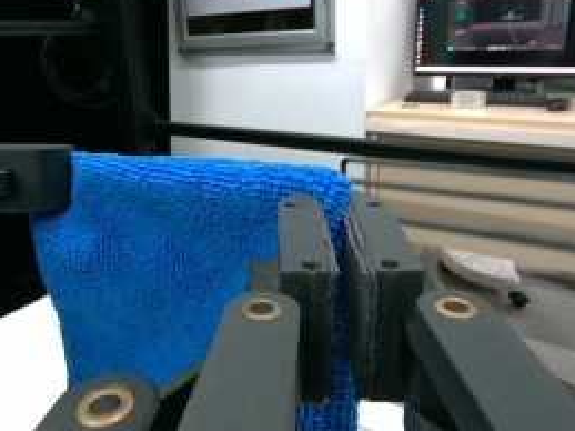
distance from camera to the towel at pixel x=169, y=267	16 cm
farther of the spot at x=296, y=136 and the spot at x=565, y=29	The spot at x=565, y=29
viewer distance to the spot at x=200, y=27	170 cm
the spot at x=220, y=227 camera depth	14 cm
the spot at x=507, y=67 depth	161 cm
distance from camera to the spot at x=507, y=243	141 cm
